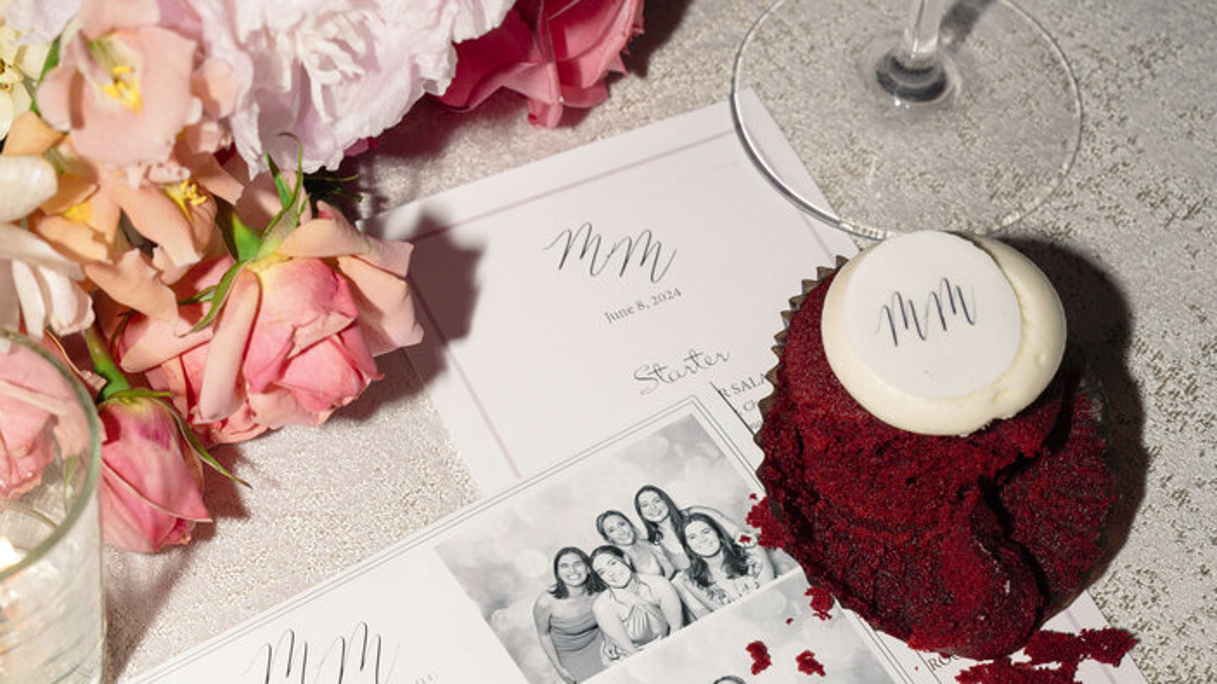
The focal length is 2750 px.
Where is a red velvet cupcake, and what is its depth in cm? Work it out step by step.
Position in the image: (944, 454)
Endpoints: (894, 238), (980, 657)
Size in the image = sqrt((980 - 894)^2 + (657 - 238)^2) = 428 px
True size ≈ 9.8 cm
Depth = focal length * true size / size in the image = 2750 * 9.8 / 428 = 63.0 cm
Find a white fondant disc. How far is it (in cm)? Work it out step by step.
Position in the image: (942, 331)
Endpoints: (823, 324), (1063, 336)
Size in the image = sqrt((1063 - 823)^2 + (336 - 324)^2) = 240 px
True size ≈ 5.4 cm
Depth = focal length * true size / size in the image = 2750 * 5.4 / 240 = 61.9 cm
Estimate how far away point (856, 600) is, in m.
0.65
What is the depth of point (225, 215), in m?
0.61
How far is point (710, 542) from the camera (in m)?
0.67
